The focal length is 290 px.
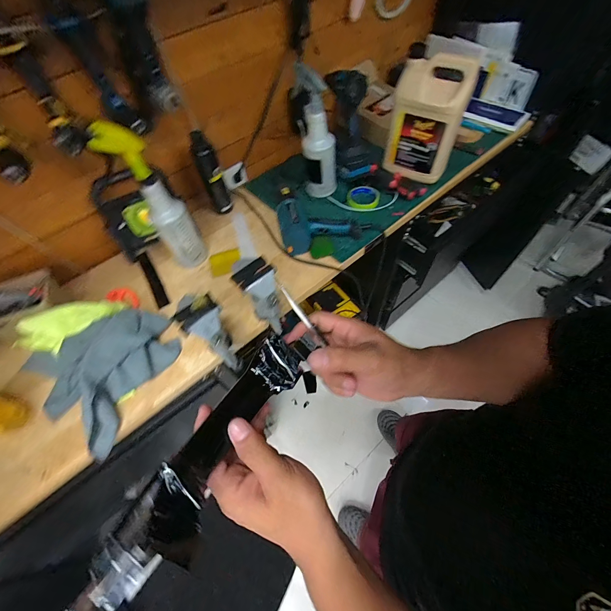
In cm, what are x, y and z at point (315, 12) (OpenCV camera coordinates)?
(2.9, -83.7, 83.2)

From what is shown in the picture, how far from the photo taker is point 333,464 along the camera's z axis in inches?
48.06

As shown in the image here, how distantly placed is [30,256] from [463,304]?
1762mm

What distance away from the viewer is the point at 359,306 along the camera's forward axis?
4.271 feet

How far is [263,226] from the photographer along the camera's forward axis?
818 millimetres

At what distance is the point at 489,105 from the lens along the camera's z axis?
3.301 ft

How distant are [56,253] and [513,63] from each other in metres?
1.434

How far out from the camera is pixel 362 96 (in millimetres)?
732

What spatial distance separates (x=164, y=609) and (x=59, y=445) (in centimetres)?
95.7

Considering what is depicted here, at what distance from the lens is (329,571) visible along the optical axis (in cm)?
22.7

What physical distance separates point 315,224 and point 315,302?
56.2 cm

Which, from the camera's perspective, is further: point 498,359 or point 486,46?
point 486,46

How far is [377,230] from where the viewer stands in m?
0.774

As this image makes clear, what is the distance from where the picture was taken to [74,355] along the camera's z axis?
0.611m

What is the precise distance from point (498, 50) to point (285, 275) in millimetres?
997

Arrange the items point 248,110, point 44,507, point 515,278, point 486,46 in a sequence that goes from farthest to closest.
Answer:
point 515,278
point 486,46
point 248,110
point 44,507

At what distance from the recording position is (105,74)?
55.2 cm

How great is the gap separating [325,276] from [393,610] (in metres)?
0.575

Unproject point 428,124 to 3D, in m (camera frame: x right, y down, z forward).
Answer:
(0.309, -0.453, 0.731)

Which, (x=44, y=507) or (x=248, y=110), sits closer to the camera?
(x=44, y=507)

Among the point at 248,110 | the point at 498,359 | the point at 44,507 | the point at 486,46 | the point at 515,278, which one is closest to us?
the point at 498,359

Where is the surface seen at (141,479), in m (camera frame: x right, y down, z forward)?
(-0.421, 0.448, 0.749)
